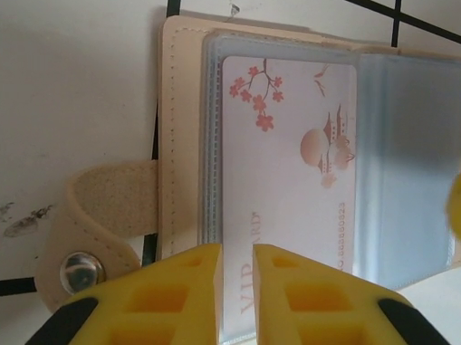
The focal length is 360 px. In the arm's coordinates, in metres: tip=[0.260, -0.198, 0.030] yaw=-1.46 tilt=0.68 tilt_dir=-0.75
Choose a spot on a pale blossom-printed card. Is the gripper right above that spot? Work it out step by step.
Pale blossom-printed card: at (289, 173)
Going straight down, the gripper lands at: (211, 242)
Gap right in the image ≈ 0.027 m
Gap up in the image ≈ 0.019 m
Image right, in the arm's axes = (cos(yaw), sin(yaw)) = (cos(-1.46), sin(-1.46)) = (0.111, -0.994)
Image up, in the arm's axes = (-sin(yaw), cos(yaw)) = (0.994, 0.111)
Move = gap right * image right + gap up * image up = 0.027 * (0.111, -0.994) + 0.019 * (0.994, 0.111) = (0.022, -0.025) m
Goal = tip + move = (0.260, -0.198) + (0.022, -0.025) = (0.282, -0.223) m
Length of the move = sqrt(0.022^2 + (-0.025)^2) = 0.033 m
Lined up (within 0.02 m)? 0.033 >= 0.02, so no
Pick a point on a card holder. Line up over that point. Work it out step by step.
Card holder: at (182, 110)
Going straight down, the gripper lands at: (211, 242)
Gap right in the image ≈ -0.008 m
Gap up in the image ≈ 0.040 m
Image right, in the arm's axes = (cos(yaw), sin(yaw)) = (cos(-1.46), sin(-1.46)) = (0.111, -0.994)
Image up, in the arm's axes = (-sin(yaw), cos(yaw)) = (0.994, 0.111)
Move = gap right * image right + gap up * image up = -0.008 * (0.111, -0.994) + 0.040 * (0.994, 0.111) = (0.039, 0.012) m
Goal = tip + move = (0.260, -0.198) + (0.039, 0.012) = (0.299, -0.186) m
Length of the move = sqrt(0.039^2 + 0.012^2) = 0.041 m
Lined up to begin with (within 0.02 m)? 0.041 >= 0.02, so no
